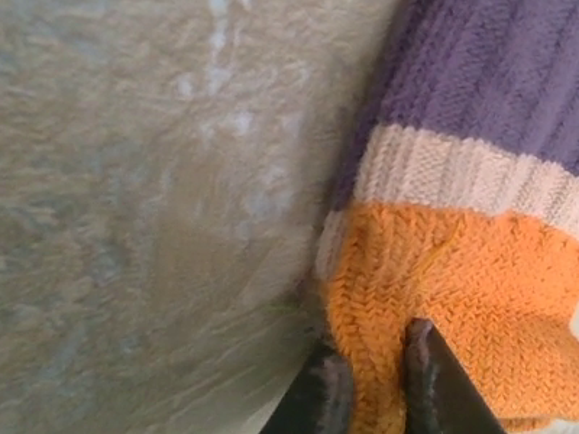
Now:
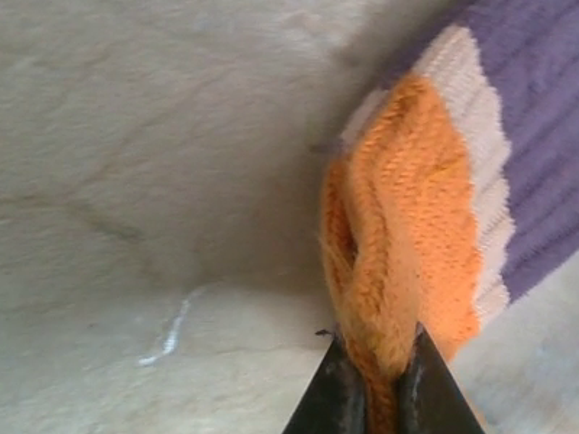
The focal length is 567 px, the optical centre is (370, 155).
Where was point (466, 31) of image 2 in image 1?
moved
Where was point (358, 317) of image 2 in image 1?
moved
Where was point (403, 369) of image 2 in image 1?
on the gripper
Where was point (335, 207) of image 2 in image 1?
moved
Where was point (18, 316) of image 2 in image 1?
out of view
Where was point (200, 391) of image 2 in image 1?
out of view
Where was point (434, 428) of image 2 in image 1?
on the gripper
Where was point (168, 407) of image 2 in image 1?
out of view
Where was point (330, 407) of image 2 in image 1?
on the gripper
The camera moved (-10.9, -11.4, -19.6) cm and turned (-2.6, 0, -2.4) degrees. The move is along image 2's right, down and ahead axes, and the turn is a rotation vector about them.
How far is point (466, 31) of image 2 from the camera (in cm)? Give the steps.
Match in image 1: it moved, so can't triangulate
Depth ~ 9.1 cm
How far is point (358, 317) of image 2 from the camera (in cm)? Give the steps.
Match in image 1: it moved, so can't triangulate
Depth ~ 7.0 cm
